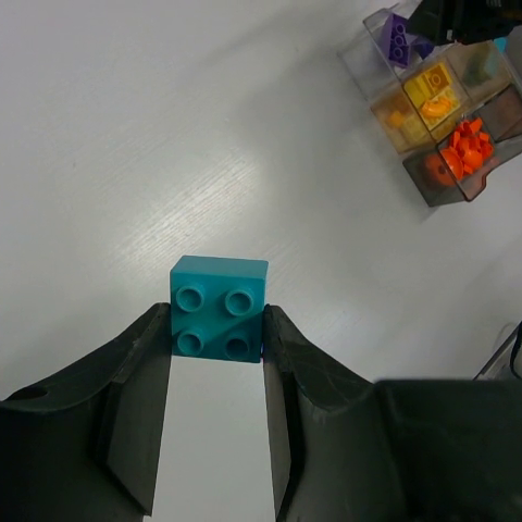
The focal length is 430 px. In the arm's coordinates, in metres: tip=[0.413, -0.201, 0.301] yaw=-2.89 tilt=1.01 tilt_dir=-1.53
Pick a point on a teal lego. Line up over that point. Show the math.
Teal lego: at (219, 293)
Spot straight below the gripper: (215, 313)
Error right in the picture ~ -0.002 m
Error up in the picture ~ 0.007 m
Picture right, in the arm's axes = (cos(yaw), sin(yaw)) = (cos(-2.89), sin(-2.89)) = (-0.969, -0.249)
Picture up, in the arm's axes = (-sin(yaw), cos(yaw)) = (0.249, -0.969)
Move = error right * picture right + error up * picture up = -0.002 * (-0.969, -0.249) + 0.007 * (0.249, -0.969) = (0.004, -0.006) m
Target = tip + move = (0.413, -0.201) + (0.004, -0.006) = (0.417, -0.207) m
Length of the move = sqrt(0.004**2 + (-0.006)**2) = 0.007 m
Lined up to begin with (within 0.02 m)? 0.007 < 0.02, so yes
